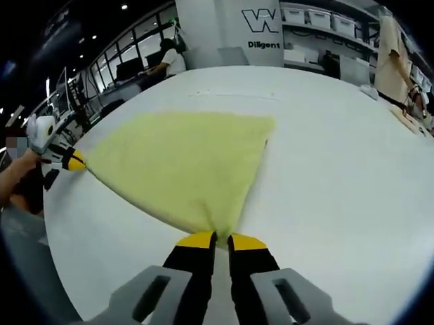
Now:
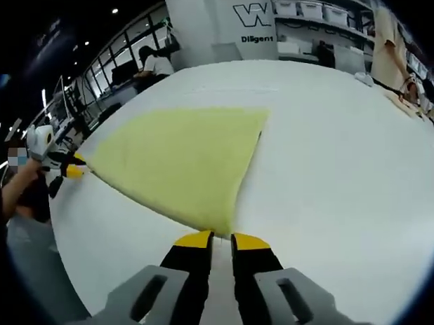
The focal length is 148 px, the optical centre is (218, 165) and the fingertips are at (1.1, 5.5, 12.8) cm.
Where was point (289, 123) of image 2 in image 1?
[295, 133]
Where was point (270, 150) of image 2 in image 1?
[276, 159]
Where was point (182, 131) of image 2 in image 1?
[184, 135]
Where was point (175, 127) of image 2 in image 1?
[177, 130]
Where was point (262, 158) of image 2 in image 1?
[268, 167]
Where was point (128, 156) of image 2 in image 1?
[126, 157]
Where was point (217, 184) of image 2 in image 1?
[219, 193]
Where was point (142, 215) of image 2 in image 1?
[139, 218]
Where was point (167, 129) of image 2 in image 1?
[168, 132]
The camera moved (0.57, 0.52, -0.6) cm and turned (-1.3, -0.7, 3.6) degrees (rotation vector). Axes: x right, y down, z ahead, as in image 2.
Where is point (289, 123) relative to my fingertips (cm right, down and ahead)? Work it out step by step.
In image 1: (295, 133)
Lens distortion: too large to triangulate
Depth by eye: about 22.2 cm
Right of the camera: about 12.0 cm
Down from the camera: about -7.1 cm
From the fingertips = (right, down, depth) - fingertips = (12.0, -7.1, 22.2) - (1.1, 5.5, 12.8) = (10.9, -12.6, 9.4) cm
Between the fingers? no
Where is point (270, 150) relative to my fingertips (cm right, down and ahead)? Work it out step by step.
In image 1: (276, 159)
Lens distortion: small
Corrected for the turn = (276, 159) rotated by (1.3, 0.7, -3.6) degrees = (278, 152)
Disparity in x = 278 - 270 = 8 px, too small to triangulate
Depth by eye: about 18.9 cm
Right of the camera: about 7.0 cm
Down from the camera: about -2.1 cm
From the fingertips = (right, down, depth) - fingertips = (7.0, -2.1, 18.9) - (1.1, 5.5, 12.8) = (5.9, -7.6, 6.1) cm
Between the fingers? no
